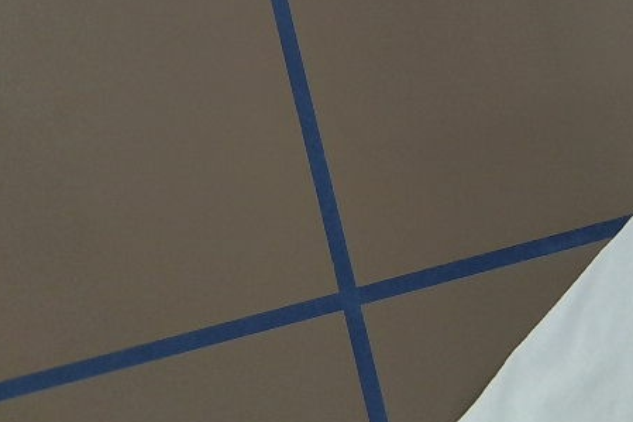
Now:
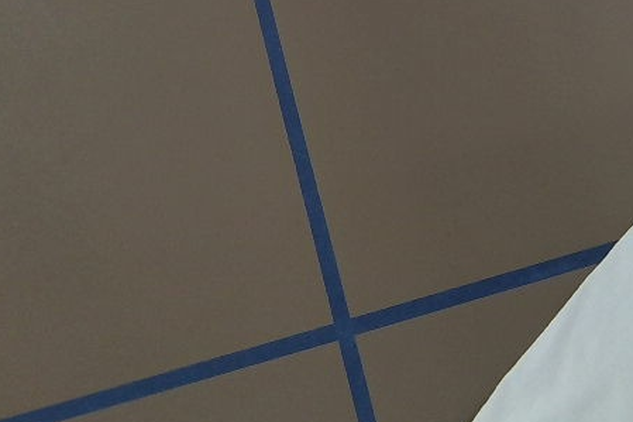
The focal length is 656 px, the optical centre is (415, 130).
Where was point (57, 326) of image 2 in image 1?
[49, 289]
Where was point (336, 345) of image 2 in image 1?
[341, 314]
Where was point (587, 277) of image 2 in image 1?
[599, 252]
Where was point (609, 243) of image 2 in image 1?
[625, 216]
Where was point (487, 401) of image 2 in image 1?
[496, 375]
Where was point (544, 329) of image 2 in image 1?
[556, 303]
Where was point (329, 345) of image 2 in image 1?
[333, 314]
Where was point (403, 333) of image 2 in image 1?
[411, 304]
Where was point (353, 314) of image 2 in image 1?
[359, 283]
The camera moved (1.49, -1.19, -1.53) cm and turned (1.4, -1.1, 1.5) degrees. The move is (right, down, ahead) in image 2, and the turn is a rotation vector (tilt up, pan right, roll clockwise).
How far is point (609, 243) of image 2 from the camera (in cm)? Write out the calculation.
In image 1: (625, 216)
Lens distortion: small
With the camera's turn undone = (625, 216) rotated by (-1.4, 1.1, -1.5) degrees = (642, 227)
Shift in x = 642 - 609 = 33 px
Pixels from centre = 642 - 415 = 227 px
Depth = (focal length * move right - pixels from centre * move ahead) / shift = (656 * 1.49 - 227 * (-1.53)) / 33 = (977.44 - (-347.31)) / 33 = 1324.75 / 33 = 40.1 cm
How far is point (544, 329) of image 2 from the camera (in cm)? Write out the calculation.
In image 1: (556, 303)
Lens distortion: small
With the camera's turn undone = (556, 303) rotated by (-1.4, 1.1, -1.5) degrees = (575, 317)
Shift in x = 575 - 544 = 31 px
Pixels from centre = 575 - 415 = 160 px
Depth = (focal length * move right - pixels from centre * move ahead) / shift = (656 * 1.49 - 160 * (-1.53)) / 31 = (977.44 - (-244.8)) / 31 = 1222.24 / 31 = 39.4 cm
